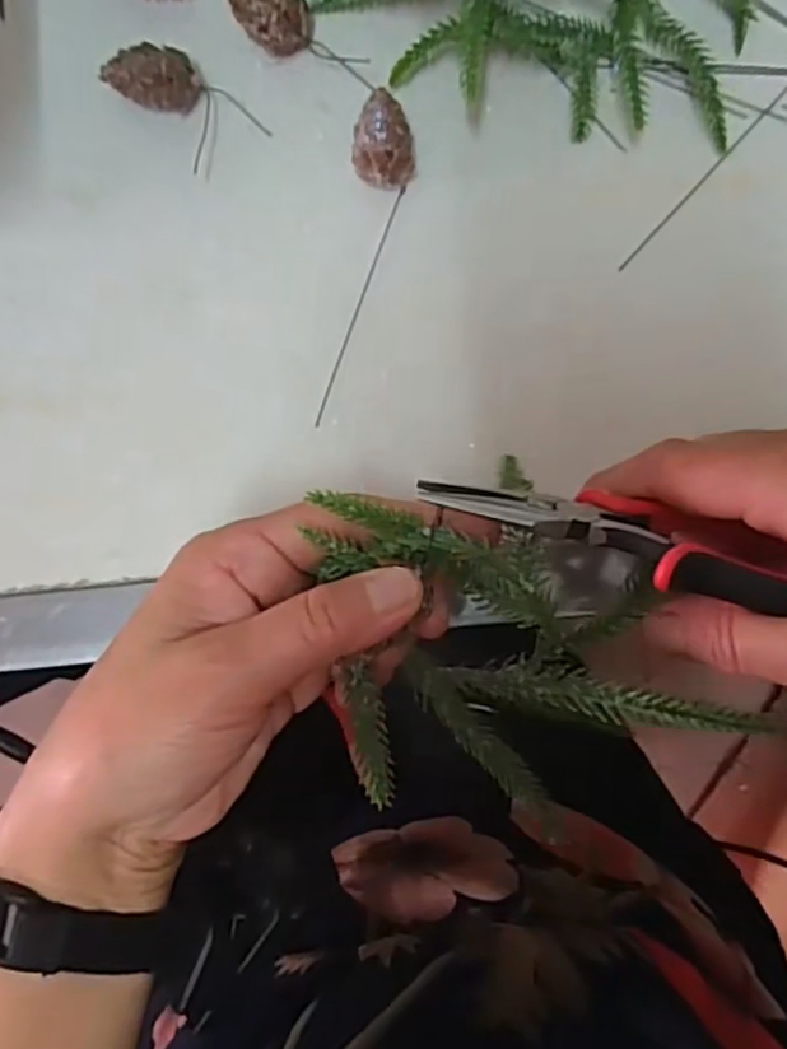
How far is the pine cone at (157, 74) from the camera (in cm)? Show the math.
Opposite edges: (102, 64), (197, 104)
Actual size ≈ 4.0 cm
Size in pixels = √((197 - 102)² + (104 - 64)²) = 103 px
Focal length ≈ 810 px
Depth = focal length · actual size / size in pixels = 810 · 4.0 / 103 = 31.5 cm
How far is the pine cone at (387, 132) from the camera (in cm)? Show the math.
Opposite edges: (384, 88), (384, 189)
Actual size ≈ 3.9 cm
Size in pixels = 189 - 88 = 101 px
Depth = focal length · actual size / size in pixels = 810 · 3.9 / 101 = 31.3 cm
